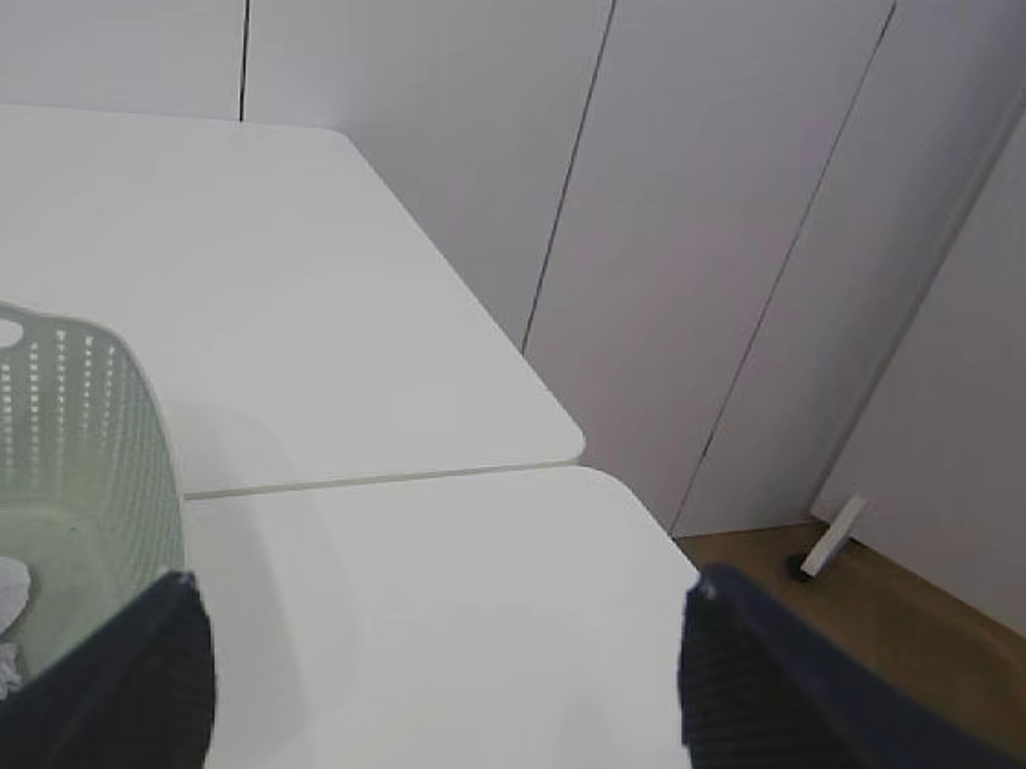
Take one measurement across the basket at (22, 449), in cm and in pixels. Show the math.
Actual span ≈ 14.6 cm
Edge pixels: (22, 310), (22, 671)
Apparent span = 671 - 310 = 361 px
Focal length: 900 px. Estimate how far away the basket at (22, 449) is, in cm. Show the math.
Distance = focal length * actual span / apparent span = 900 * 14.6 / 361 = 36.4 cm
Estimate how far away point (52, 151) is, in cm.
78.3
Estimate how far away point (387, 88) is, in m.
0.986
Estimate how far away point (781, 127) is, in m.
1.196
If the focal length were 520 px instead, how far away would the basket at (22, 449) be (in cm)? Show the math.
Distance = focal length * actual span / apparent span = 520 * 14.6 / 361 = 21.0 cm
